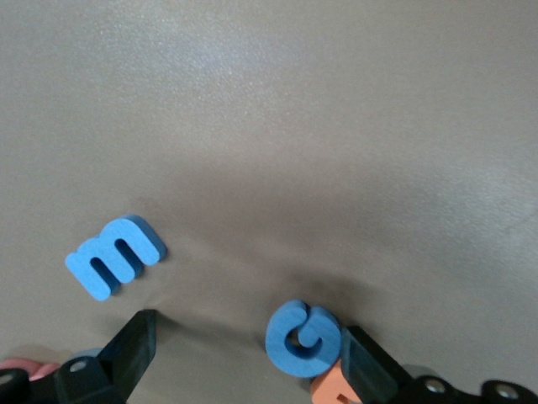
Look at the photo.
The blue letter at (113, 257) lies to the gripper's left.
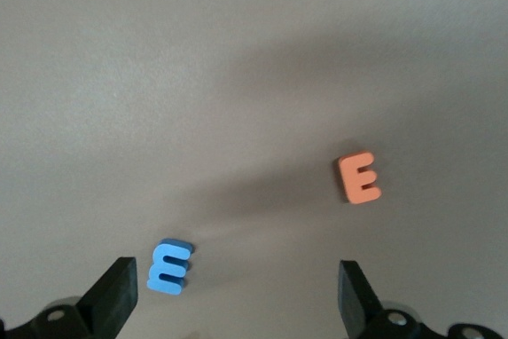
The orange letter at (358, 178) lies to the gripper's right.
